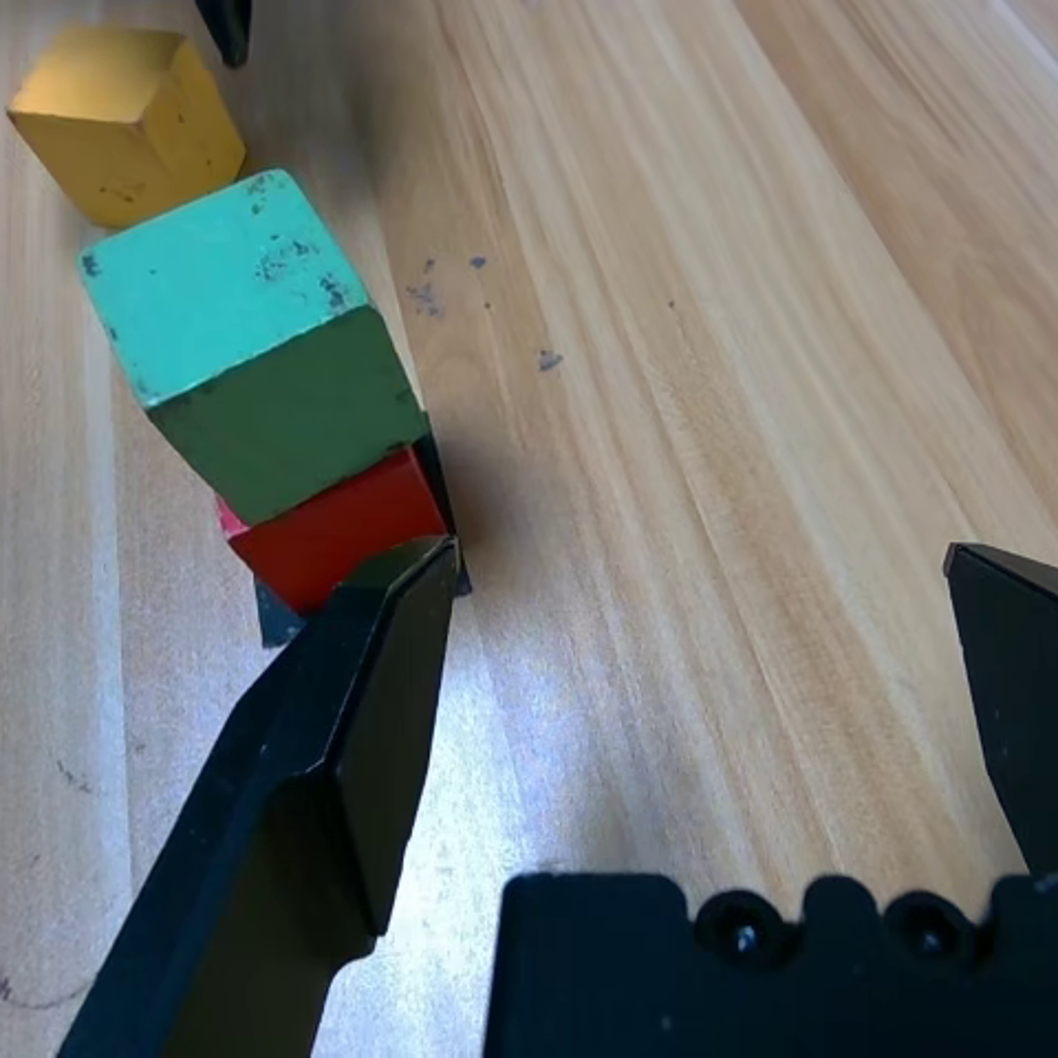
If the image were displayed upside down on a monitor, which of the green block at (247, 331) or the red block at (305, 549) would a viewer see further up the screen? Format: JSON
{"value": "the red block"}
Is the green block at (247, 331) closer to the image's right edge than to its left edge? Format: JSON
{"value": "no"}
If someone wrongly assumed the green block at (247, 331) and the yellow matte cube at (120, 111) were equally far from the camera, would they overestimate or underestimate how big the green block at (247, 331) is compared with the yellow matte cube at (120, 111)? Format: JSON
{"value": "overestimate"}
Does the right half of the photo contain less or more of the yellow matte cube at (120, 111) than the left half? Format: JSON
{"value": "less"}
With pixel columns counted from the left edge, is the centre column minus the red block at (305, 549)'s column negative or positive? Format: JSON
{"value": "positive"}
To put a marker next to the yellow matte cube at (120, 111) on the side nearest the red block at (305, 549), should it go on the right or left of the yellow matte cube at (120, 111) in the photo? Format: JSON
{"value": "right"}
